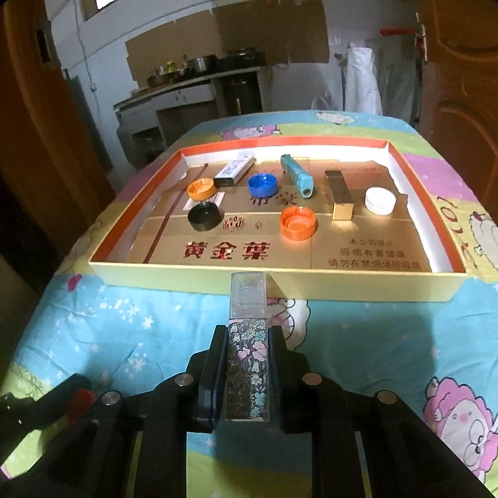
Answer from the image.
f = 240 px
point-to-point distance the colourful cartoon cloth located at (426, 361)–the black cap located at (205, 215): 21 centimeters
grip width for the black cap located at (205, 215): 3 centimeters
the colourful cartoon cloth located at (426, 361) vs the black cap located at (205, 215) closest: the colourful cartoon cloth
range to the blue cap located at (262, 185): 24 centimeters
